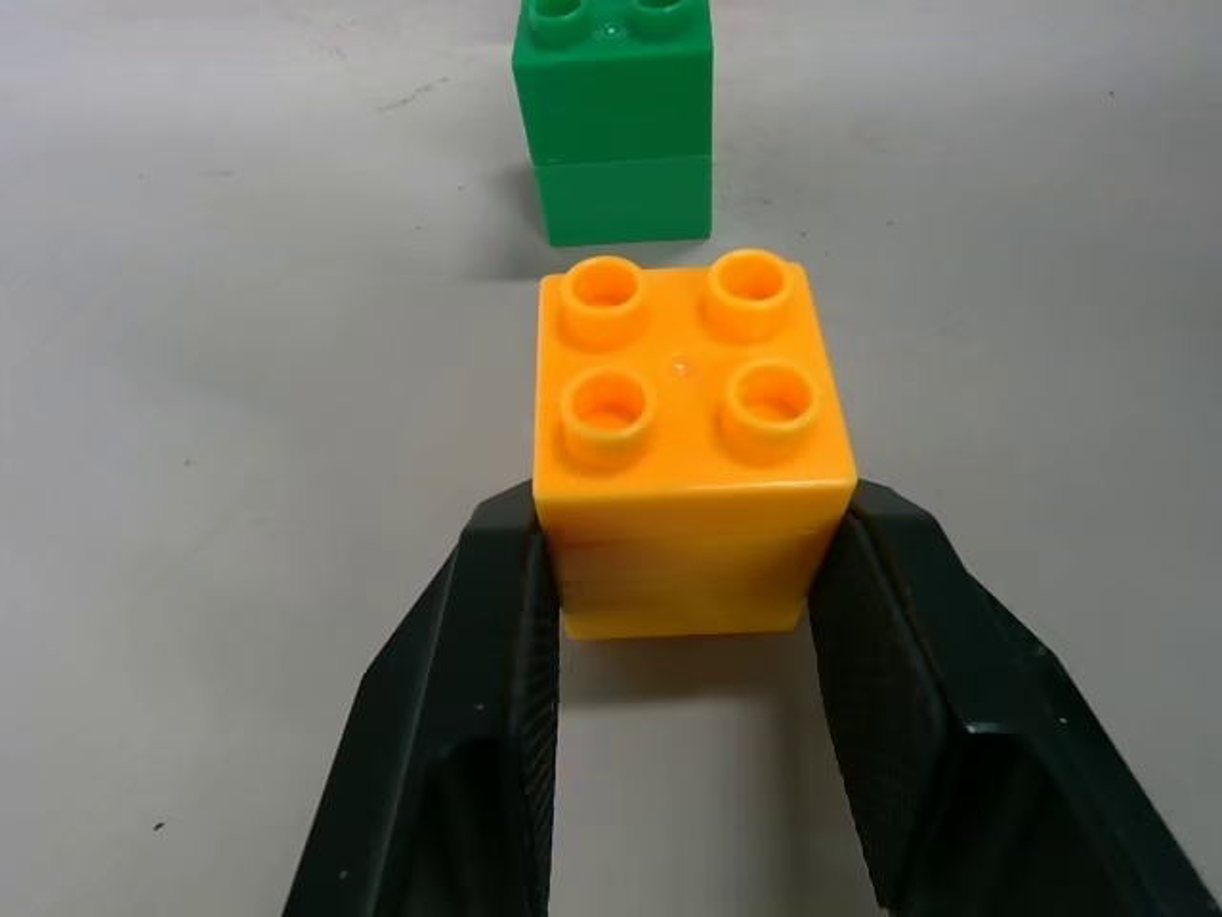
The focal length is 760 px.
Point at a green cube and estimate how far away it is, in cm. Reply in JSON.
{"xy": [615, 115], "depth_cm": 11.8}
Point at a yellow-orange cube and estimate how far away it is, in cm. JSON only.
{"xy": [688, 449], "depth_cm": 7.4}
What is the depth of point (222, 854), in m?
0.083
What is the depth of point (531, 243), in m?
0.138
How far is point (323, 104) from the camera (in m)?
0.167
